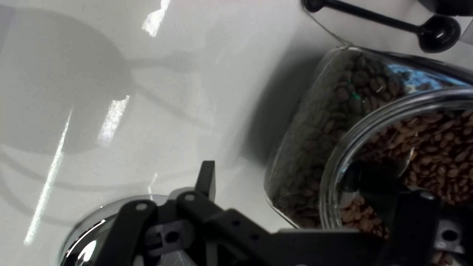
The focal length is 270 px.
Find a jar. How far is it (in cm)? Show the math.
Location: (367, 79)
Opposite edges: (271, 206), (411, 56)
Size in pixels = sqrt((411 - 271)^2 + (206 - 56)^2) = 205 px
Actual size: about 13.5 cm
Distance = focal length * actual size / size in pixels = 270 * 13.5 / 205 = 17.8 cm
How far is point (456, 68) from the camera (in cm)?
15.7
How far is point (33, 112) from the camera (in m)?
0.177
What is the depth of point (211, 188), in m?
0.133
